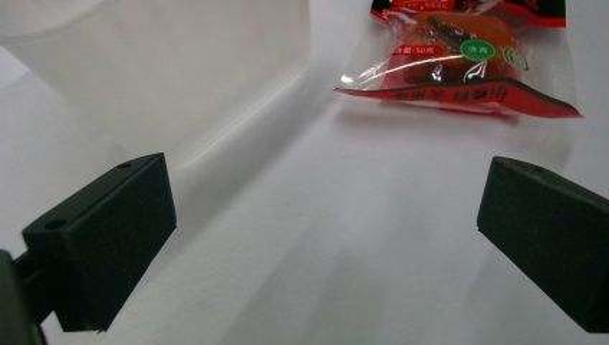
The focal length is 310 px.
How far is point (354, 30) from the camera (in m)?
0.226
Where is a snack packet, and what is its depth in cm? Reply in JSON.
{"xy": [457, 55], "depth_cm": 16.0}
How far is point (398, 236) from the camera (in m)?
0.138
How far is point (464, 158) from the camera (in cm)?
15.5
